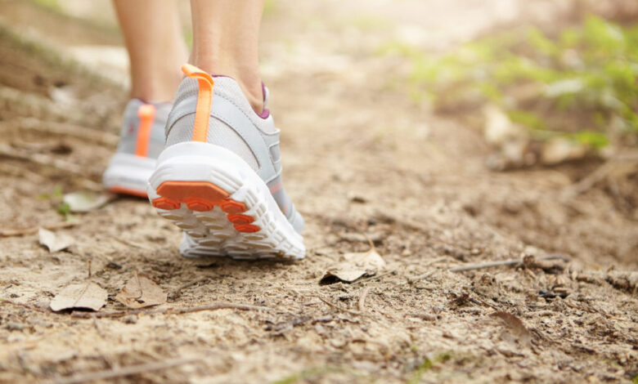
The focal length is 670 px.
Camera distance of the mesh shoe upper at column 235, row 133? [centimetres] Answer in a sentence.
I'd estimate 61.7 cm.
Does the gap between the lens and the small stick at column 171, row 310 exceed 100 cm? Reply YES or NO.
NO
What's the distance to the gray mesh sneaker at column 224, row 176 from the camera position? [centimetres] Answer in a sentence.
Its depth is about 56.6 cm.
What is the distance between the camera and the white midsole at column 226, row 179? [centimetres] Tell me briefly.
Somewhere near 56.7 cm.
